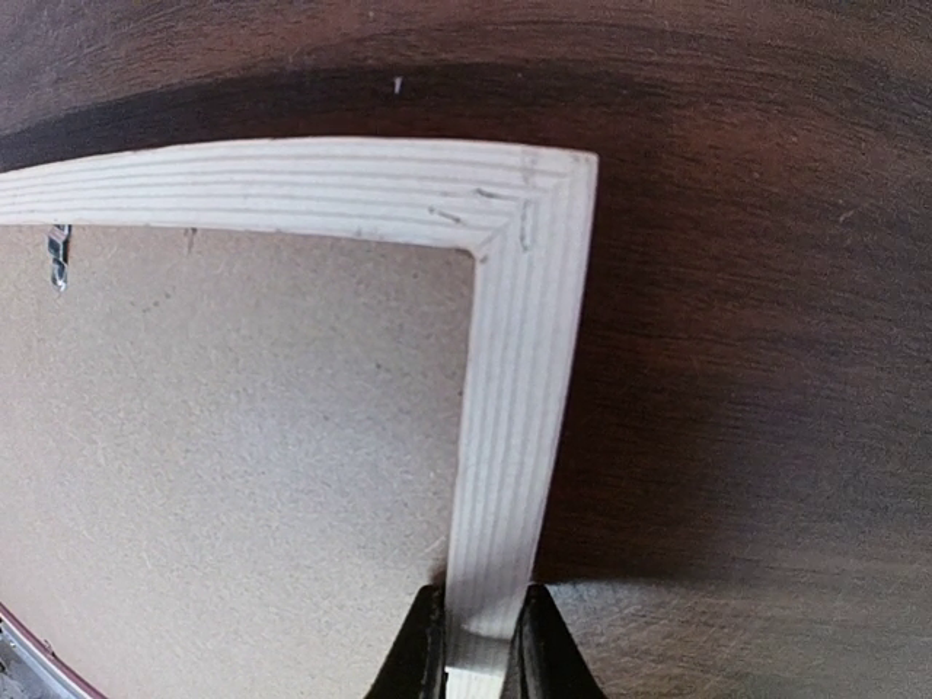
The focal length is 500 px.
Query: The small metal turn clip at column 60, row 233 sits on which side of the fingers, left or right?
Result: Relative to the end effector, the small metal turn clip at column 60, row 233 falls on the left.
Query: What is the remaining forward travel for the fingers to reach the small metal turn clip at column 60, row 233?
Result: For the fingertips to be even with the small metal turn clip at column 60, row 233, the arm must advance 47mm.
